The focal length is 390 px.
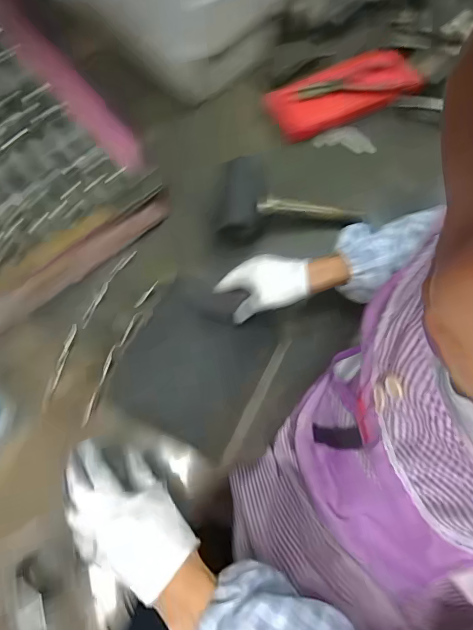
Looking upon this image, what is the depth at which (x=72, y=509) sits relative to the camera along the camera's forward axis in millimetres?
353

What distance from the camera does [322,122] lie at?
2.244 feet

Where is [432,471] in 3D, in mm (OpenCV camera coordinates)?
(132, 106, 264)

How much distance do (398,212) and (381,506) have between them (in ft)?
1.769

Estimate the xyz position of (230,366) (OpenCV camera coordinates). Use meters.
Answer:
(-0.010, 0.082, 0.624)

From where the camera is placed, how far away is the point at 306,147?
0.690 m

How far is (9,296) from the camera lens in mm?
512

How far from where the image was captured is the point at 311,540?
0.483m

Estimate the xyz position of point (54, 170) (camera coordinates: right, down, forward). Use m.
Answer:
(-0.265, -0.210, 0.568)

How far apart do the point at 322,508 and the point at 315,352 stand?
16.83 inches

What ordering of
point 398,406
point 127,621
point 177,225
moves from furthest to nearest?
point 177,225
point 127,621
point 398,406

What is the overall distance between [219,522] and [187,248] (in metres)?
0.429

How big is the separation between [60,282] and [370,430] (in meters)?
0.432

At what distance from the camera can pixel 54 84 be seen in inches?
25.05

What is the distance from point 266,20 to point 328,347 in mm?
628

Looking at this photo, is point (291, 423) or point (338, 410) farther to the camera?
point (291, 423)

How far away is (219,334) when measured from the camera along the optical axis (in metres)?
0.619

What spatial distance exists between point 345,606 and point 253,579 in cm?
17.7

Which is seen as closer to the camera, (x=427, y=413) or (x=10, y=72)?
(x=427, y=413)

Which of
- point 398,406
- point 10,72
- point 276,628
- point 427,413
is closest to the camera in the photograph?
point 427,413

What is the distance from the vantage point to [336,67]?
71.8 cm

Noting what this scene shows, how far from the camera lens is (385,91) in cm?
70.0

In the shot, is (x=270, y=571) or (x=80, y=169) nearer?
(x=270, y=571)
